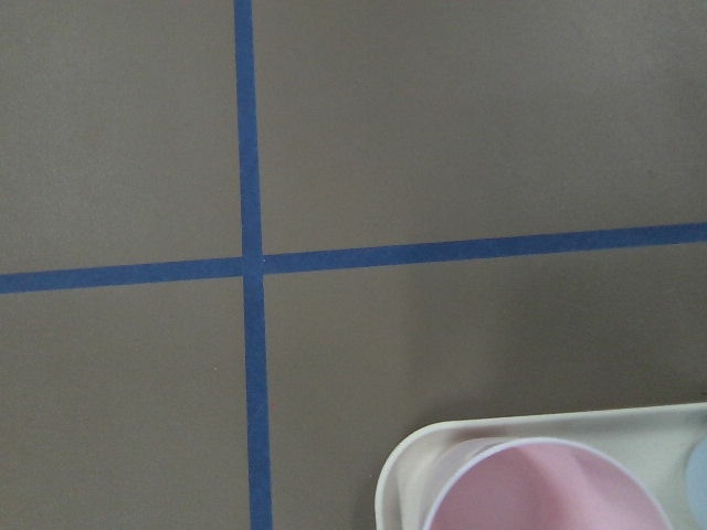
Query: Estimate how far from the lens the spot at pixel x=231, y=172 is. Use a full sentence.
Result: From the lens, the spot at pixel x=231, y=172 is about 26.4cm away.
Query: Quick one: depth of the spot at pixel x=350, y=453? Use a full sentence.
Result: The estimated depth of the spot at pixel x=350, y=453 from the camera is 23.4cm.
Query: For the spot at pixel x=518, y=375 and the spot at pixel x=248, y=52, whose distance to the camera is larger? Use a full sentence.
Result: Of the spot at pixel x=518, y=375 and the spot at pixel x=248, y=52, the one farther from the camera is the spot at pixel x=248, y=52.
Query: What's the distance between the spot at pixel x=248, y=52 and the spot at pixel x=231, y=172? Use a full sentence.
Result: The estimated distance from the spot at pixel x=231, y=172 to the spot at pixel x=248, y=52 is 6.9cm.
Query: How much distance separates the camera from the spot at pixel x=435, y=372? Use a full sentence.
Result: The distance between the lens and the spot at pixel x=435, y=372 is 24.1cm.
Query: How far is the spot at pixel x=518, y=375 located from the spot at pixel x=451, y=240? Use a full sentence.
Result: The Euclidean distance from the spot at pixel x=518, y=375 to the spot at pixel x=451, y=240 measures 7.2cm.
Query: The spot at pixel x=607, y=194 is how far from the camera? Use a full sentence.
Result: The spot at pixel x=607, y=194 appears at a camera distance of 25.8cm.
